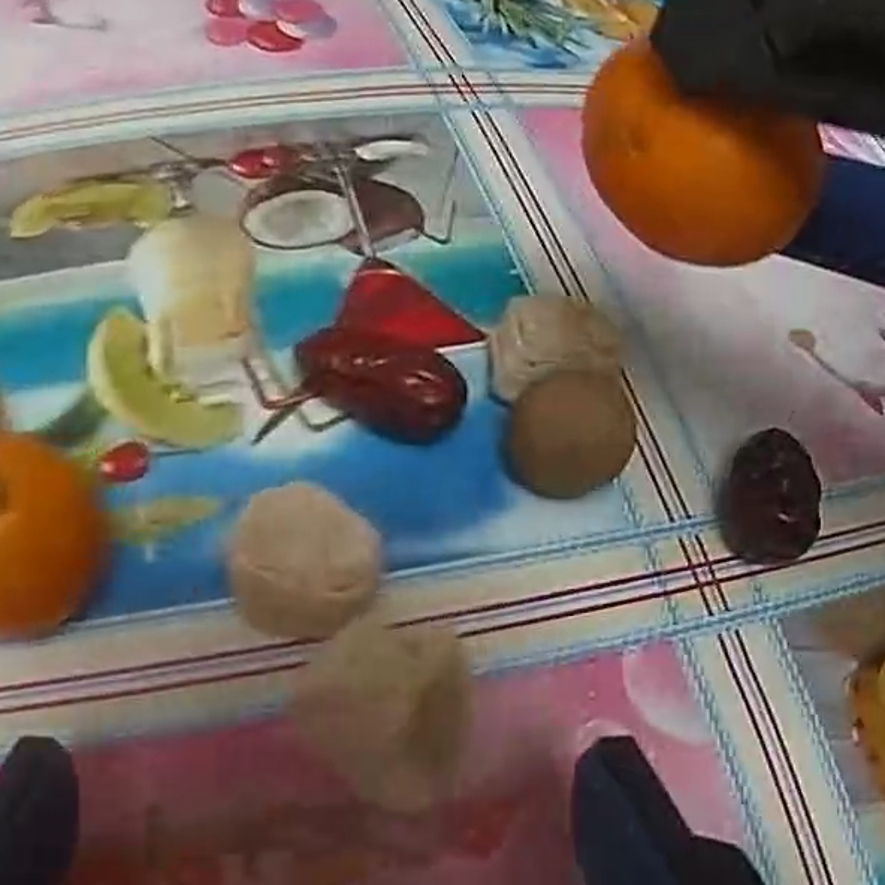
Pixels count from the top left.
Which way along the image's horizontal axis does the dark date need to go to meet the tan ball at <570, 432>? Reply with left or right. left
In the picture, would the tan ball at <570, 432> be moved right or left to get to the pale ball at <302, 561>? left
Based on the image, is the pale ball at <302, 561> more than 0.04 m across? No.
